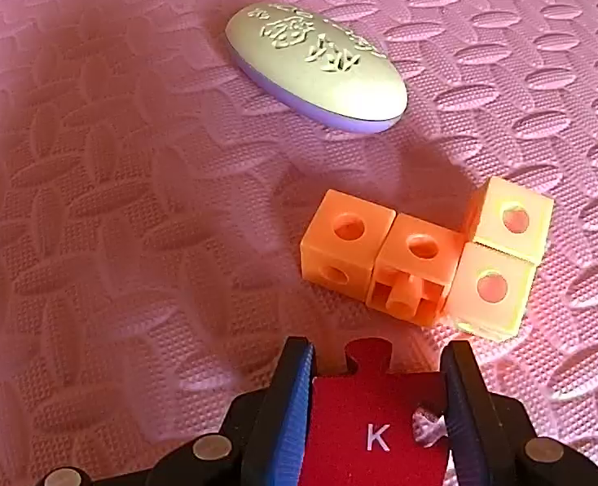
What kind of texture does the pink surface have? Raised ovals in alternating directions
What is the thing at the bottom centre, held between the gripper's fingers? It is a red jigsaw-style piece with a white letter K on it.
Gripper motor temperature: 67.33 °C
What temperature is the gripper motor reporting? The gripper motor is reporting 67.33 °C.
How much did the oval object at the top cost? Can't tell from the photo
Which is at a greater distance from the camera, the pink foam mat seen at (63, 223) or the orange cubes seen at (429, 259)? The pink foam mat
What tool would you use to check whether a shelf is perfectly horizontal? A spirit level
